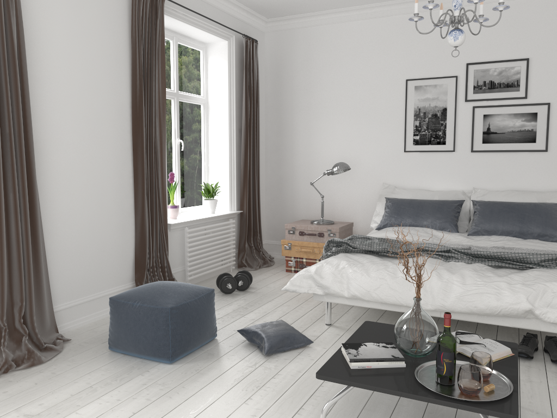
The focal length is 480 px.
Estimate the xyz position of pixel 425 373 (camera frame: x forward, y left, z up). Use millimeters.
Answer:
(2155, -655, -733)

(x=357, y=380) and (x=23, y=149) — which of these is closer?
(x=357, y=380)

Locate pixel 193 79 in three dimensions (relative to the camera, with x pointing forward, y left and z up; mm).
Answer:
(5445, 955, 1464)

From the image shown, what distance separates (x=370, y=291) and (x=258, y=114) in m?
3.17

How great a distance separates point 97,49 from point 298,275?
2329 millimetres

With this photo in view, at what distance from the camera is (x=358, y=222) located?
5820mm

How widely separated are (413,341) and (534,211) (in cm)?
288

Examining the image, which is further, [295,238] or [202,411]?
[295,238]

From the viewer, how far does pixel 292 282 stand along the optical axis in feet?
11.8

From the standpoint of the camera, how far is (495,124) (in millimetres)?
5063

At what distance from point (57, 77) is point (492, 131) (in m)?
4.17

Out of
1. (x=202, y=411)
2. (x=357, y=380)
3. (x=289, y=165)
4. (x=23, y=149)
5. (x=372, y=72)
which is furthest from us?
(x=289, y=165)

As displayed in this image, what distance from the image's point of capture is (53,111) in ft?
11.2

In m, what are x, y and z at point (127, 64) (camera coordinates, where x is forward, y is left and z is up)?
(4.03, 1.26, 1.21)

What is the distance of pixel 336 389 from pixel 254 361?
613 millimetres

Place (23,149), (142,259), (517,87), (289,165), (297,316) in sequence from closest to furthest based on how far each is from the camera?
(23,149) < (297,316) < (142,259) < (517,87) < (289,165)

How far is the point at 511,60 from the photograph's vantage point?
494cm

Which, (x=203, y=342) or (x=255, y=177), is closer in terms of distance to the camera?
(x=203, y=342)

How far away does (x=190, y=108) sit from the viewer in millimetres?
5404

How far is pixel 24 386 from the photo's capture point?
2706 mm

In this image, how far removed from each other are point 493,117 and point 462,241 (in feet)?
5.02

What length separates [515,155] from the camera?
5.01 m

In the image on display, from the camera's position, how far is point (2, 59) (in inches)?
115
